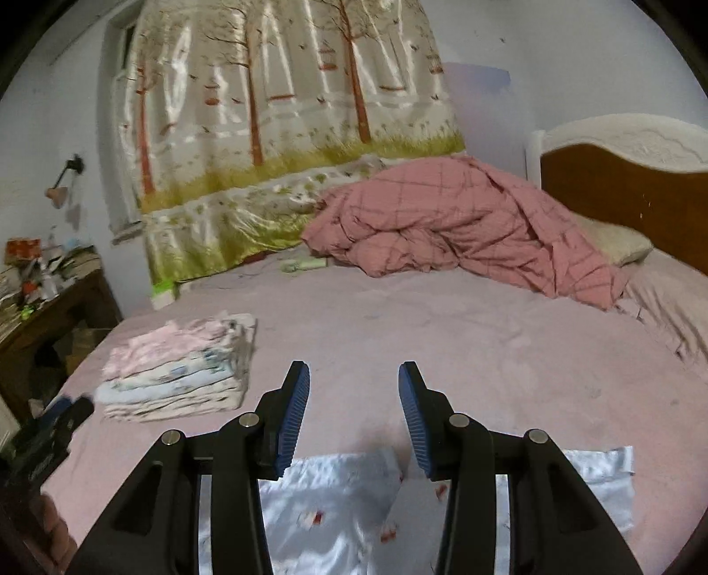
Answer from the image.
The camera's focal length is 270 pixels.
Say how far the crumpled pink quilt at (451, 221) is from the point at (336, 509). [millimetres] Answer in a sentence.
The Euclidean distance from the crumpled pink quilt at (451, 221) to the point at (336, 509) measures 711 mm.

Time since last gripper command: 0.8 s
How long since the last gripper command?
0.8 s

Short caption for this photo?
Robot gripper over a bed with laundry

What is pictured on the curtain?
The curtain shows trees with reddish-brown trunks above a band of green grass.

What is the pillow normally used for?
Resting the head

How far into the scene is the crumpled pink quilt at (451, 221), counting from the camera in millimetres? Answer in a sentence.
The crumpled pink quilt at (451, 221) sits 707 mm from the camera.

